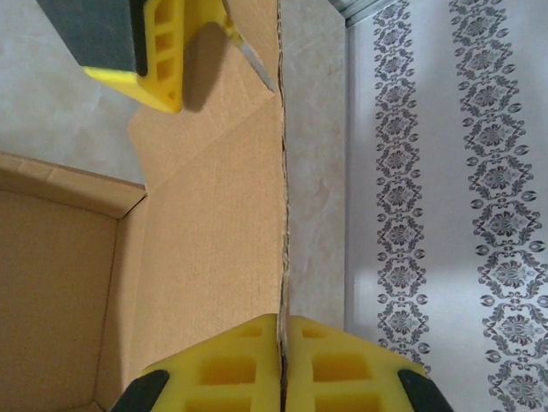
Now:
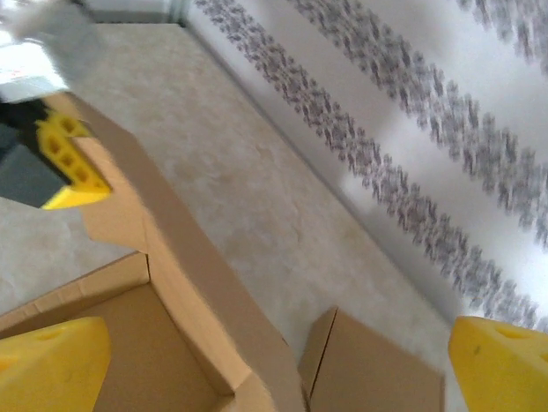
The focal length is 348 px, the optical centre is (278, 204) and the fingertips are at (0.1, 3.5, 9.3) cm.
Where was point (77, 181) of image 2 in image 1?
[152, 74]
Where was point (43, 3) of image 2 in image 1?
out of view
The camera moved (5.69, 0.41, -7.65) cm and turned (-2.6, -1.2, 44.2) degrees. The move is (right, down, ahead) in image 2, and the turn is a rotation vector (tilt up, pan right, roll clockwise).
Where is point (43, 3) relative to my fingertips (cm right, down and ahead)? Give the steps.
In image 1: out of view, so can't triangulate
Depth by eye ≈ 14.6 cm
Right of the camera ≈ -10.0 cm
Down from the camera ≈ -8.5 cm
Offset = (right, down, depth) − fingertips = (-10.0, -8.5, 14.6) − (0.1, 3.5, 9.3) = (-10.1, -12.0, 5.3) cm
Between the fingers? no
